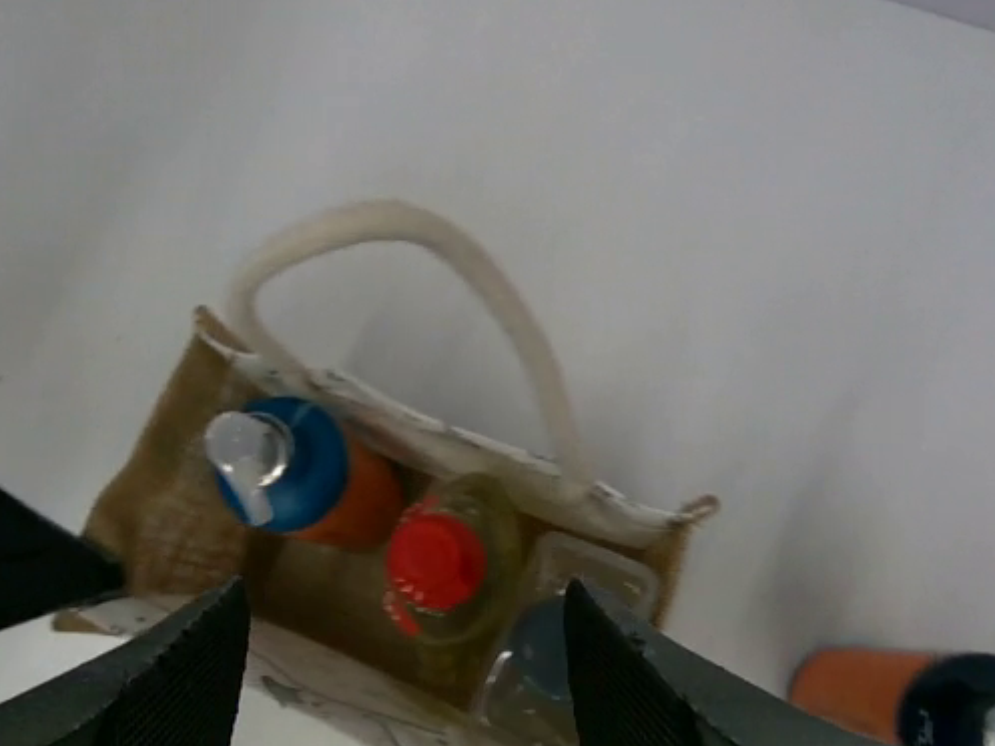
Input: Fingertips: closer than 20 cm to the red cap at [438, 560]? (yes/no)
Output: yes
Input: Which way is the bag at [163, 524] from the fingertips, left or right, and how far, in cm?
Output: Centering the tool tip on the bag at [163, 524] calls for a sideways translation of 10.9 cm left.
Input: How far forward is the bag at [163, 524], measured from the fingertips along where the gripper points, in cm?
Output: Moving straight along its axis, the tool tip reaches the level of the bag at [163, 524] after 12.5 cm.
